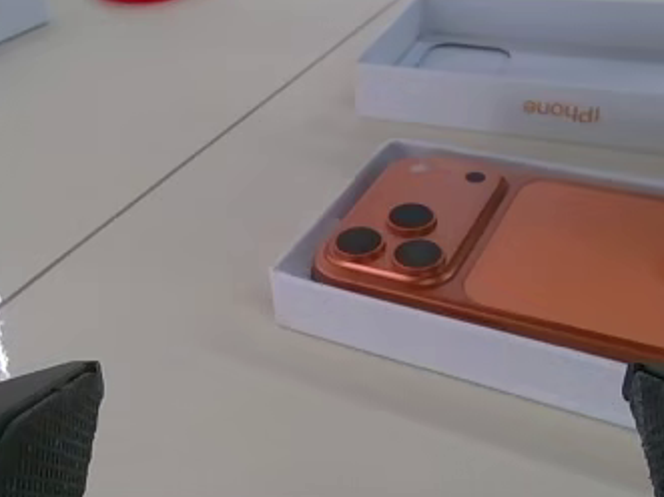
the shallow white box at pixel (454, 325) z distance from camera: 0.212 m.
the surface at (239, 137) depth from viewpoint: 0.355 m.
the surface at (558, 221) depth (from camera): 0.247 m.
